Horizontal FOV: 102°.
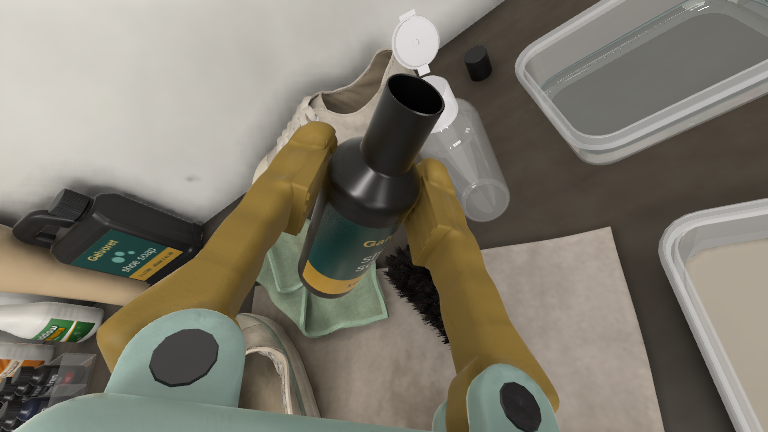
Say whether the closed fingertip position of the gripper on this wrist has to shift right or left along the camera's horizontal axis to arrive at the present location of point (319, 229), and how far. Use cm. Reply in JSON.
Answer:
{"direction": "left", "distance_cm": 2.1}

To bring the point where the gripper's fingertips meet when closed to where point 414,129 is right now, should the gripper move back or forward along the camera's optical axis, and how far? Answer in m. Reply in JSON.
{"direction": "back", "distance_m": 0.046}

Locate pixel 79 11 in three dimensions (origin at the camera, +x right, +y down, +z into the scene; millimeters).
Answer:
(-287, -193, 293)

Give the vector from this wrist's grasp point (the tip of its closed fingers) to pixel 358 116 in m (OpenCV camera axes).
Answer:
(-0.023, -0.095, 0.222)

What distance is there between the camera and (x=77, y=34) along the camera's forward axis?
30.6cm

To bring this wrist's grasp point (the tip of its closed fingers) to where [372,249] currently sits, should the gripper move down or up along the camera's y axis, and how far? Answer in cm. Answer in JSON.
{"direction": "down", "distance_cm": 3.3}

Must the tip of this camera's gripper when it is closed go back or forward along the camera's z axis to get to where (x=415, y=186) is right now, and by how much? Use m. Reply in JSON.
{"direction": "back", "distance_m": 0.021}

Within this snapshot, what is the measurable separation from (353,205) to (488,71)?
1.051 feet

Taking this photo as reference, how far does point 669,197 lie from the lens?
225 mm

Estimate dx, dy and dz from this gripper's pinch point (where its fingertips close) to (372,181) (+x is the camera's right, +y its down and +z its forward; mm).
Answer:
(2, 7, -31)

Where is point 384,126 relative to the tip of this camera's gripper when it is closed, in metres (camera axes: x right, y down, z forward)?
(0.006, -0.007, -0.044)

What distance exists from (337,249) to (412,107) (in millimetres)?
63

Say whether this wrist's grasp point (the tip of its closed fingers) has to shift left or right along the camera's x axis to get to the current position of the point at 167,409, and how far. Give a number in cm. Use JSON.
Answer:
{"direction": "left", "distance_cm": 2.0}

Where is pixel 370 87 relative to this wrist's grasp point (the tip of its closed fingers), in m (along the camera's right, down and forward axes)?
(-0.011, -0.145, 0.264)

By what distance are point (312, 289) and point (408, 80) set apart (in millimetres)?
119

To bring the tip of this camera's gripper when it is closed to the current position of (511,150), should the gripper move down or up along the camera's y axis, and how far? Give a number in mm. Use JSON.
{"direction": "up", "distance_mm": 45}

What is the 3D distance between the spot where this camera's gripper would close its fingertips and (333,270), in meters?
0.049

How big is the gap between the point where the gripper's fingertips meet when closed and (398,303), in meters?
0.192

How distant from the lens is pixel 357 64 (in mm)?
407

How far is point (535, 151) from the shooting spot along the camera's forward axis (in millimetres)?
291
